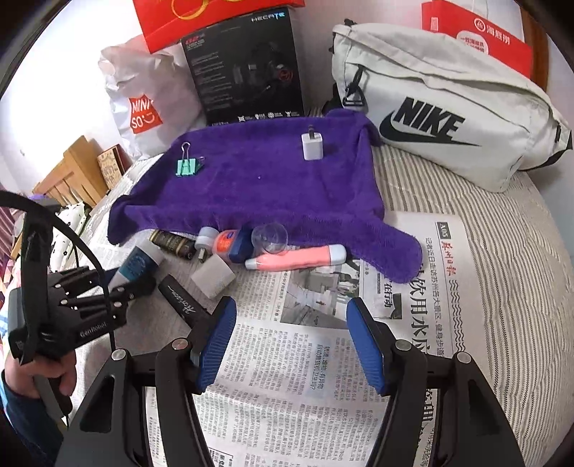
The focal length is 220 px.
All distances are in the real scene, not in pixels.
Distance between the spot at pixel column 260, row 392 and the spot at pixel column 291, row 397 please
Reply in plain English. Just about 2.3 centimeters.
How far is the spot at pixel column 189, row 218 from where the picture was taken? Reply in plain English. 21.4 centimeters, roughly.
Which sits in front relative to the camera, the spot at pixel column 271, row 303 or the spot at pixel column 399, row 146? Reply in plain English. Looks like the spot at pixel column 271, row 303.
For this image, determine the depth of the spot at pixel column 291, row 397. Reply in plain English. I'd say 12.6 centimeters.
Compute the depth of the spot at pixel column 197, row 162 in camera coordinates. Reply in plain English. 31.0 centimeters or so.
